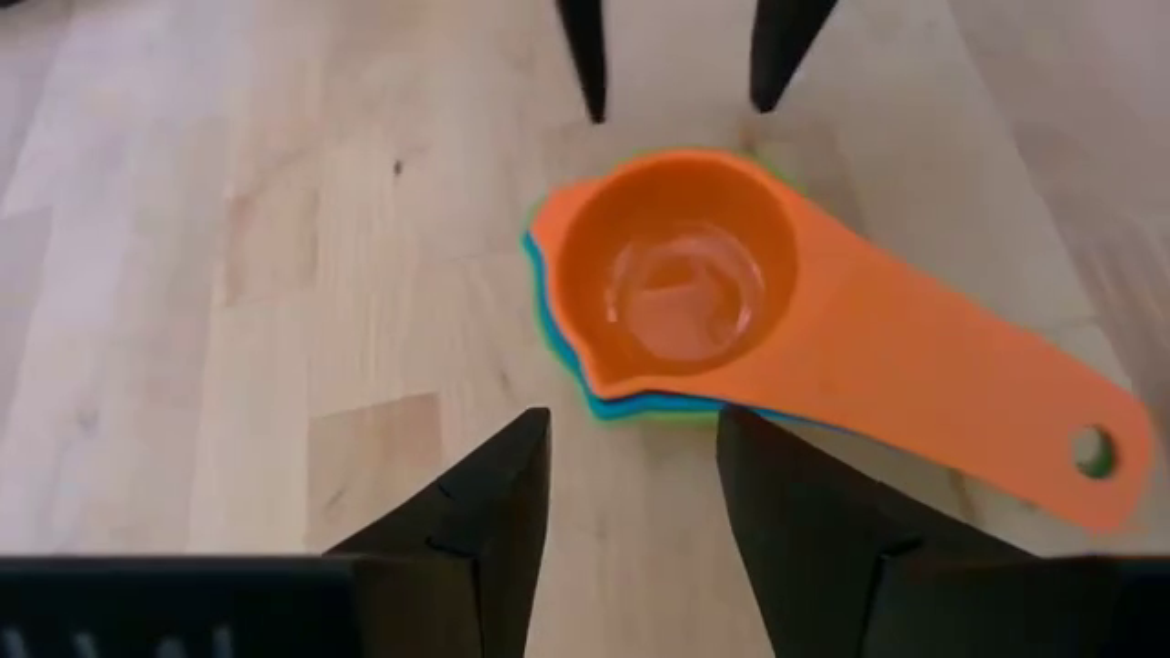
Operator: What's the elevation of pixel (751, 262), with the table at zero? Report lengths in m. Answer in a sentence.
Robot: It's 0.03 meters up.
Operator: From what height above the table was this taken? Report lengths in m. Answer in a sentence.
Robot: It's 0.17 meters up.
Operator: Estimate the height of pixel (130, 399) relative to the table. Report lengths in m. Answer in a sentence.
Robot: Its height is 0.00 meters.
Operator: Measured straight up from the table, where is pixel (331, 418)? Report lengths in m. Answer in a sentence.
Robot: Its height is 0.00 meters.
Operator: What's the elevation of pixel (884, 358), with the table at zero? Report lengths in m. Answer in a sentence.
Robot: It's 0.04 meters up.
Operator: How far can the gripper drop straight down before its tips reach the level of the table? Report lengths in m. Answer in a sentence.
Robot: The tips are 0.06 meters up.
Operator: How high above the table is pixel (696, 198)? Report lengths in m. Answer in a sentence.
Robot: Its height is 0.03 meters.
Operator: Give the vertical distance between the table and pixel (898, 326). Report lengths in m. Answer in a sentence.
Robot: Its height is 0.04 meters.
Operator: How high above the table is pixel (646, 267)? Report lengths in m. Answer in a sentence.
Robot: Its height is 0.02 meters.
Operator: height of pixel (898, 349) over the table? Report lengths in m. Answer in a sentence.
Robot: It's 0.04 meters up.
